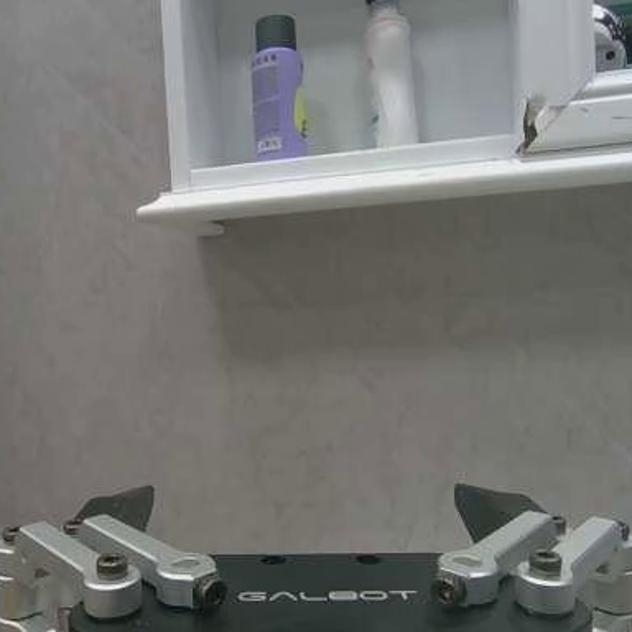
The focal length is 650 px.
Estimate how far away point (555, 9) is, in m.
0.43
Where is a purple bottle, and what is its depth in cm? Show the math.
Pixel: (278, 109)
Opposite edges: (274, 15), (282, 158)
Apparent size = sqrt((282 - 274)^2 + (158 - 15)^2) = 143 px
Actual size: about 11.5 cm
Depth = focal length * actual size / apparent size = 650 * 11.5 / 143 = 52.3 cm
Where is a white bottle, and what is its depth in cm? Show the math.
Pixel: (389, 48)
Opposite edges: (369, 67), (411, 64)
Apparent size = sqrt((411 - 369)^2 + (67 - 64)^2) = 42 px
Actual size: about 3.5 cm
Depth = focal length * actual size / apparent size = 650 * 3.5 / 42 = 54.2 cm
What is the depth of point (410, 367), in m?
0.58
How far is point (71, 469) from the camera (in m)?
0.68
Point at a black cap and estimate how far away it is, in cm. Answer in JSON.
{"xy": [275, 32], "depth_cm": 51.1}
